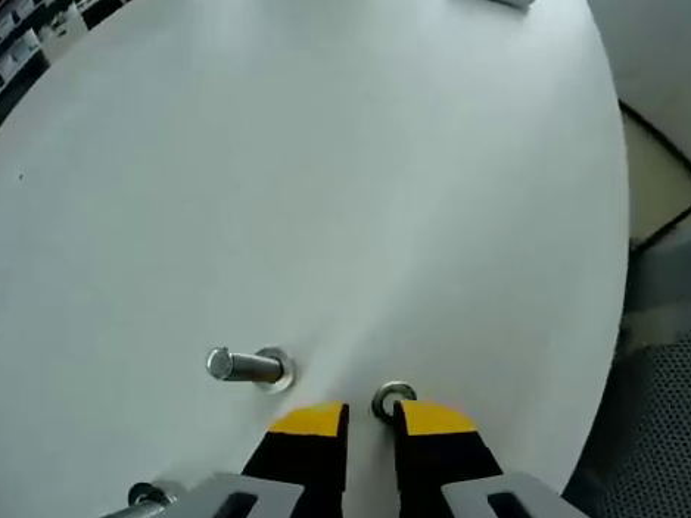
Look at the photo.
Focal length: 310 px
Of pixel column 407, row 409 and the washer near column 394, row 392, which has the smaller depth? pixel column 407, row 409
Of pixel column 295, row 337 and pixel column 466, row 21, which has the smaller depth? pixel column 295, row 337
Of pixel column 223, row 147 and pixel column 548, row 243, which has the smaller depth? pixel column 548, row 243
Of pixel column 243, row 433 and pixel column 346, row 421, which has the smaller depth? pixel column 346, row 421
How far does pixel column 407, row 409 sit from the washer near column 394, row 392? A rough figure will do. 36 mm
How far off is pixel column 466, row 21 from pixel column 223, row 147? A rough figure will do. 307 mm
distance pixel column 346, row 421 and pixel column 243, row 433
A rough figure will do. 58 mm
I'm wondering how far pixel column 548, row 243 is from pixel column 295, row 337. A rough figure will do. 147 mm
